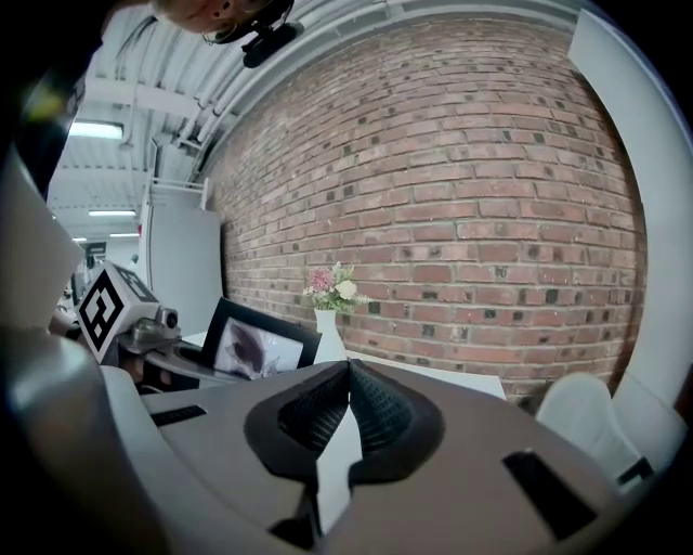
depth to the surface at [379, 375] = 0.085m
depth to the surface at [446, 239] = 0.426m
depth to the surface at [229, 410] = 0.043m
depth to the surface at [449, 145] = 0.381m
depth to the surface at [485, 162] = 0.338m
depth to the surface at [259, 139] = 0.867m
